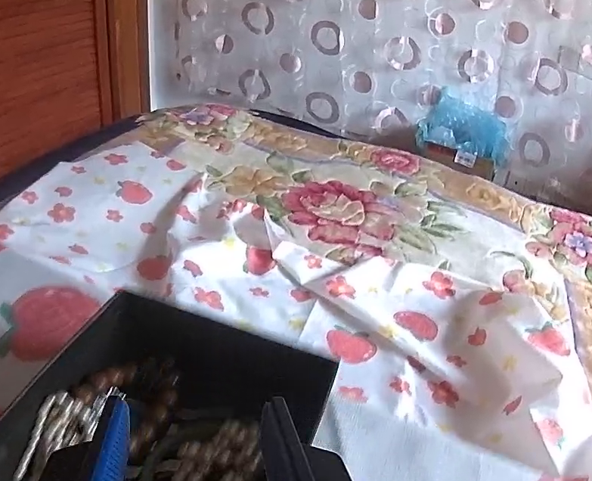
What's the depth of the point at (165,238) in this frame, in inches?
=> 32.5 inches.
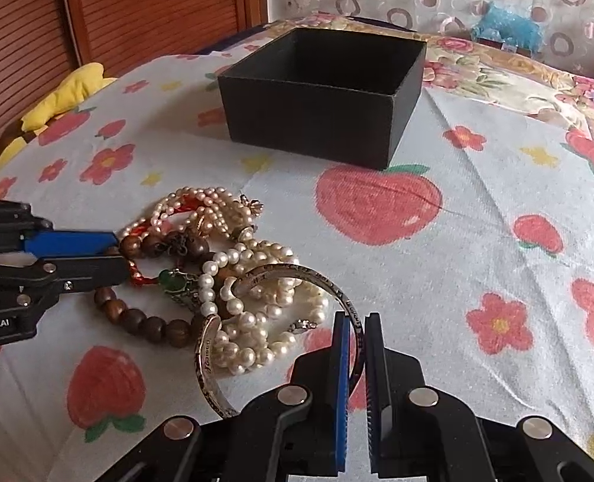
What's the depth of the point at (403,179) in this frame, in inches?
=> 9.0 inches.
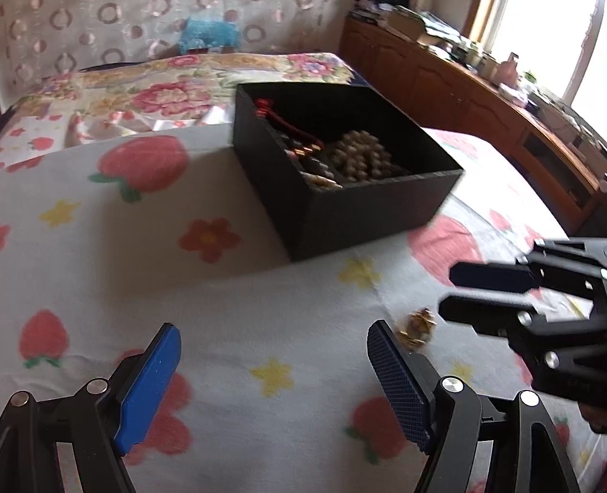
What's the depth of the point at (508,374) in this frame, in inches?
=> 6.1 inches.
